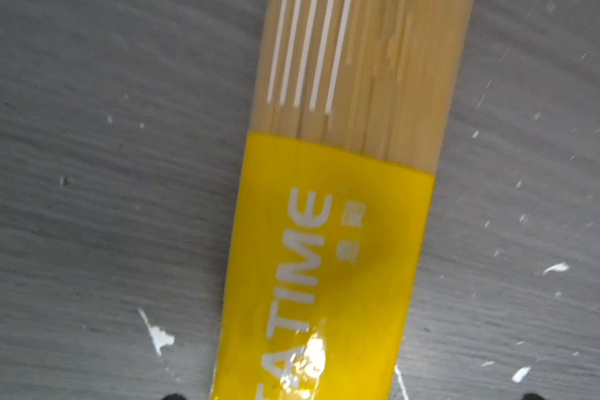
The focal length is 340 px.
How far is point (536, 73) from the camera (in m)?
0.173
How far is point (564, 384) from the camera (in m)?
0.207
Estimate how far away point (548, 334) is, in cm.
19.9
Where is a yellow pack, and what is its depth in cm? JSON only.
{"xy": [330, 218], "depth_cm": 12.6}
